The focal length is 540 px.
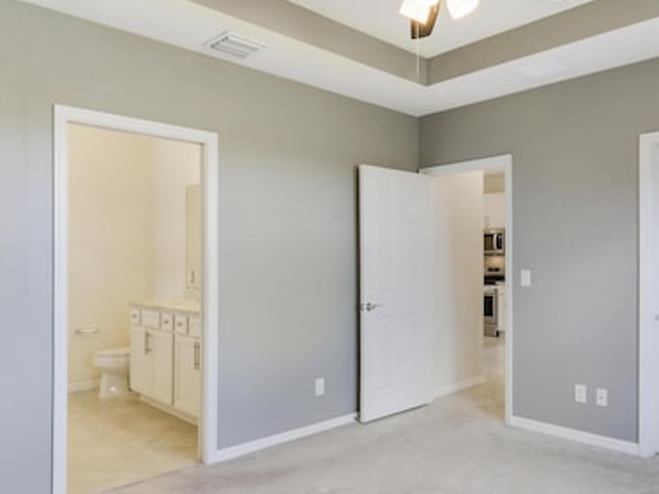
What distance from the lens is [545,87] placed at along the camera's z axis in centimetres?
387

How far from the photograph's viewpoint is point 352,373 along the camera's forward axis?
4.19 meters

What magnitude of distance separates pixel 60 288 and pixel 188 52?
1.56 metres

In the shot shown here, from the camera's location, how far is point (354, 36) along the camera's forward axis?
3.56 meters

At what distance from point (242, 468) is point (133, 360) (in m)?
2.10

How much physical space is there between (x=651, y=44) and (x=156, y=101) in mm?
2910

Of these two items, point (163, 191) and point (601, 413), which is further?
point (163, 191)

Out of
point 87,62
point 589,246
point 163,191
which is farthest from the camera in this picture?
point 163,191

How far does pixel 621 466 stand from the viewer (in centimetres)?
311

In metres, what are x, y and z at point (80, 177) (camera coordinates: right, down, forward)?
(-2.43, -0.67, 5.69)

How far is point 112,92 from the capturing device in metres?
3.13

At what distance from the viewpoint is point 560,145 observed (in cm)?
378

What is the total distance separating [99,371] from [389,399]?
9.36 ft

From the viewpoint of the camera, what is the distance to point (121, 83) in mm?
3164

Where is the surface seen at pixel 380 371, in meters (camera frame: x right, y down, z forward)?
(0.42, 0.99, 4.24)

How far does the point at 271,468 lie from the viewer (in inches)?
130

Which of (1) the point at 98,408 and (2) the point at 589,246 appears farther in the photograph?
(1) the point at 98,408

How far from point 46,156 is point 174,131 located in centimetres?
71

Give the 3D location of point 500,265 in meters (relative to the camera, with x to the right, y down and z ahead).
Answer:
(3.22, 0.35, 9.87)

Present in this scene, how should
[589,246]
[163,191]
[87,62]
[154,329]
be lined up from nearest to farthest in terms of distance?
[87,62]
[589,246]
[154,329]
[163,191]

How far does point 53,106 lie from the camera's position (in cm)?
294

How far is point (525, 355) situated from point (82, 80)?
11.0ft

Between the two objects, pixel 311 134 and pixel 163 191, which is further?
pixel 163 191
